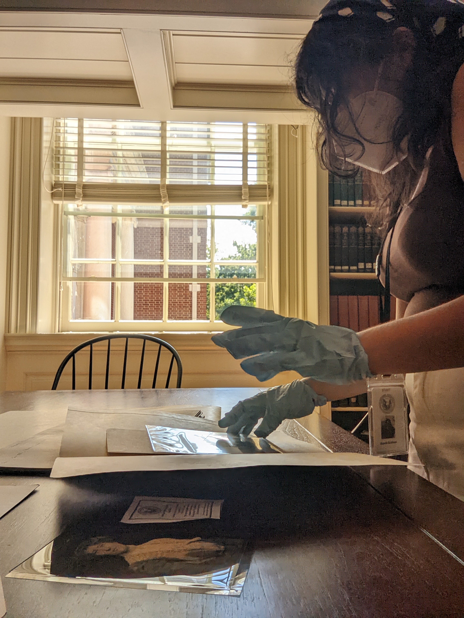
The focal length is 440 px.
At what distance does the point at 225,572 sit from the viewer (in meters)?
0.33

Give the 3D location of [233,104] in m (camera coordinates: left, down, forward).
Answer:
(-0.01, -1.21, 2.61)

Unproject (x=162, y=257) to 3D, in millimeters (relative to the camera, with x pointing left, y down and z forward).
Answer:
(493, -366, 3121)

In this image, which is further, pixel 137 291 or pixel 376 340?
pixel 137 291

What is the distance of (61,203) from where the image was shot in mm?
3082

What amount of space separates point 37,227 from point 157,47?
1392 millimetres

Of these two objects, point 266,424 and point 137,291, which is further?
point 137,291

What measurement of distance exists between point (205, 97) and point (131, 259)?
3.82ft

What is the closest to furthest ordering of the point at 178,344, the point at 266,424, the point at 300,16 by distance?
the point at 266,424, the point at 300,16, the point at 178,344

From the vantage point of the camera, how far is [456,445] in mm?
766

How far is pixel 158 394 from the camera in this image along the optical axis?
1.51 m

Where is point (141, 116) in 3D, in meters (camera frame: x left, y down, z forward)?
(0.57, -1.21, 2.77)

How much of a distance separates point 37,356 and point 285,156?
209 centimetres

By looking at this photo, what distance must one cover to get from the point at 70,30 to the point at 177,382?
1.69m

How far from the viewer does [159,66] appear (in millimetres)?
2258

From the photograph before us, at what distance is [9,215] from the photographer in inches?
112

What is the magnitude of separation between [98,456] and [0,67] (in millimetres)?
2601

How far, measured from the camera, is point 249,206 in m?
3.21

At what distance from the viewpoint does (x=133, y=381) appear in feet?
8.90

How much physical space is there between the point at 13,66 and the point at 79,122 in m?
0.70

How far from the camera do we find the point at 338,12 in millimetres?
914

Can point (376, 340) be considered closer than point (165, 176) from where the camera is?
Yes

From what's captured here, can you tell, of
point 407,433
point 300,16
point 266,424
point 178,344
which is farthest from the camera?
point 178,344
